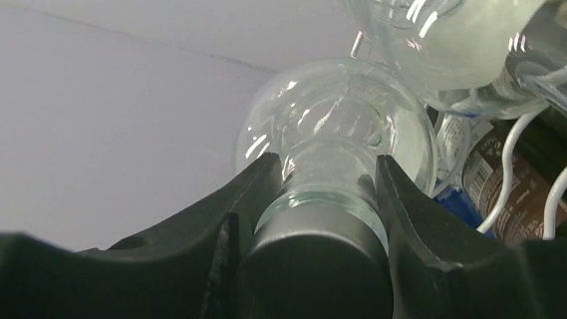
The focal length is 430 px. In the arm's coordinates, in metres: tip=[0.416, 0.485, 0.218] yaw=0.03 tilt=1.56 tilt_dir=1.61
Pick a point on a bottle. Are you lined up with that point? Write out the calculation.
Bottle: at (495, 47)
Spot straight below the gripper: (327, 164)
Error right in the picture ≈ 0.043 m
Error up in the picture ≈ 0.035 m
Picture right, in the arm's axes = (cos(yaw), sin(yaw)) = (cos(0.03), sin(0.03)) = (1.000, 0.030)
Picture up, in the arm's axes = (-sin(yaw), cos(yaw)) = (-0.030, 1.000)
Move = error right × picture right + error up × picture up = 0.043 × (1.000, 0.030) + 0.035 × (-0.030, 1.000) = (0.042, 0.036) m
Target = tip + move = (0.416, 0.485) + (0.042, 0.036) = (0.458, 0.521) m
Length of the move = √(0.042² + 0.036²) = 0.055 m
Lined up (within 0.02 m)? 0.055 ≥ 0.02, so no
